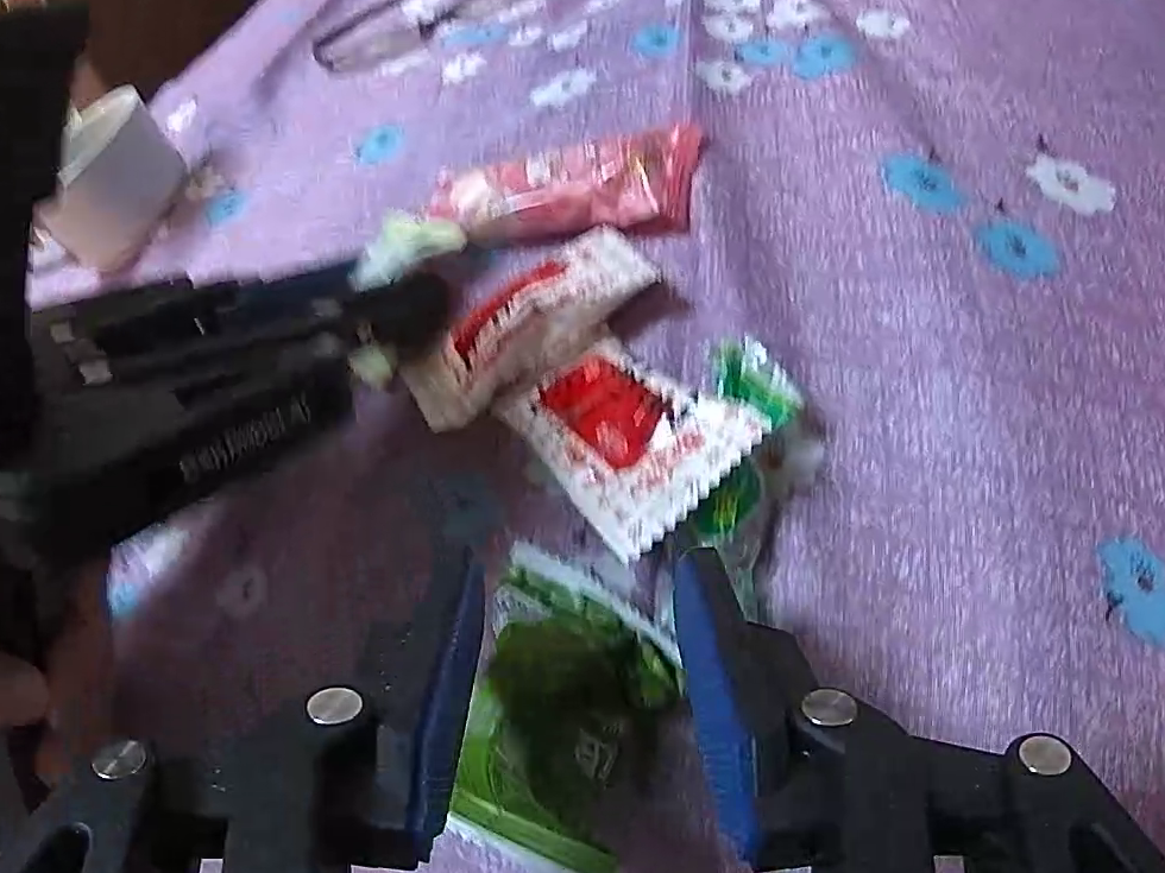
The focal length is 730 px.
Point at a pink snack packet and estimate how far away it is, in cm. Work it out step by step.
Position in the image: (547, 310)
Endpoints: (416, 400), (638, 253)
Size in the image = √((638 - 416)² + (400 - 253)²) = 266 px
True size ≈ 7.3 cm
Distance from the camera = focal length × true size / size in the image = 730 × 7.3 / 266 = 20.0 cm
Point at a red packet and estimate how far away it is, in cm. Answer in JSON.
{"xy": [619, 181], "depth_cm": 20.9}
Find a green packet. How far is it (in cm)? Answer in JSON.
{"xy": [580, 679], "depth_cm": 12.5}
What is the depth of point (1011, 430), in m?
0.143
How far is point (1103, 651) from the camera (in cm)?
11.0
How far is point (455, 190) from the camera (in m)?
0.238
